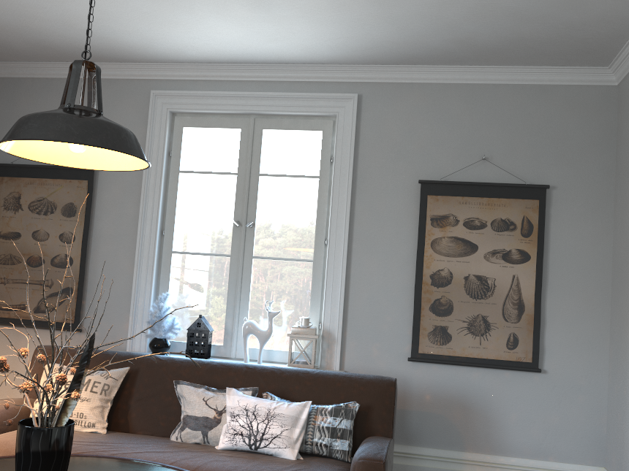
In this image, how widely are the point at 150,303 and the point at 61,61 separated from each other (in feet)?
5.96

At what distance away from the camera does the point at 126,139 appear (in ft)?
7.10

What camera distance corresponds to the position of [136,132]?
4510 mm

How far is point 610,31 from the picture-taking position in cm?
342

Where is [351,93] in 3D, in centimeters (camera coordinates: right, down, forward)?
(24, -94, 427)

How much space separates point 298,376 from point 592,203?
2.06 metres

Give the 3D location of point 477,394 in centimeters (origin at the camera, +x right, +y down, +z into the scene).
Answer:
(100, 97, 394)

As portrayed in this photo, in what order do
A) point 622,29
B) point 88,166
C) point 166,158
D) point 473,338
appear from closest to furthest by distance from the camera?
point 88,166 → point 622,29 → point 473,338 → point 166,158

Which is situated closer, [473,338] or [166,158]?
[473,338]

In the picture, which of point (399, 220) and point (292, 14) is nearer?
point (292, 14)

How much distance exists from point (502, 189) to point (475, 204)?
19cm

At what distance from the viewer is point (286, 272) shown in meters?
4.27

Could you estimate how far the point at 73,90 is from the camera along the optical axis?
2.20 meters

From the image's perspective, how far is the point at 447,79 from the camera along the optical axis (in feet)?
13.6

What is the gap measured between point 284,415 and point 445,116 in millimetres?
2137

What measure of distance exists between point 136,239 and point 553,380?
111 inches

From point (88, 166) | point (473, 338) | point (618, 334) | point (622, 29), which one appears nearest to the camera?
point (88, 166)

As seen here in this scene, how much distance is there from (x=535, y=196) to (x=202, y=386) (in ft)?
7.42

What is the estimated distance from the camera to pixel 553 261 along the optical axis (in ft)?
12.9

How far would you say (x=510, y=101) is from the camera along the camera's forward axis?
161 inches

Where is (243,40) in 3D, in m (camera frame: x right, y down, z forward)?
(-0.43, -1.18, 3.93)

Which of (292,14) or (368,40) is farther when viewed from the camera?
(368,40)

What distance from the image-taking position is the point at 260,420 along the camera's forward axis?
10.5 ft
